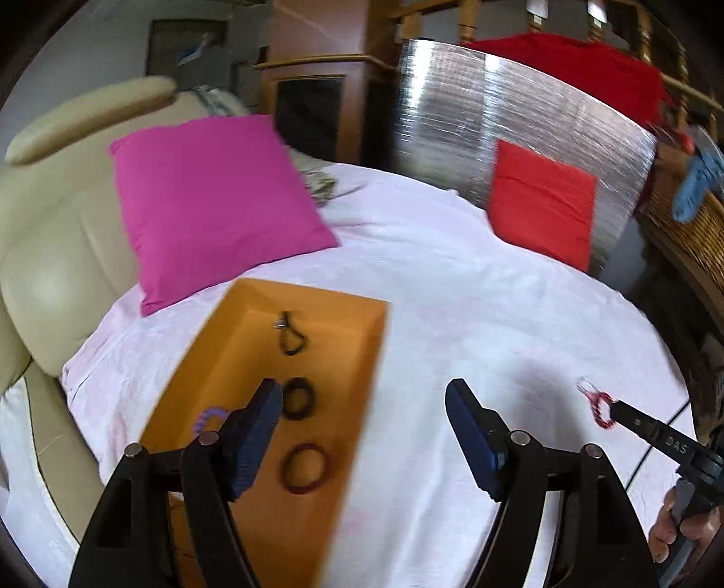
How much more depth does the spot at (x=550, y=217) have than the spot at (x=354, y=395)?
~16.0 in.
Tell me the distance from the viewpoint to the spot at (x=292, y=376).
~11.9 in.
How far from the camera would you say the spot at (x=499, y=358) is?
~13.8 in.
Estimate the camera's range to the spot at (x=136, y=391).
~10.5 in.
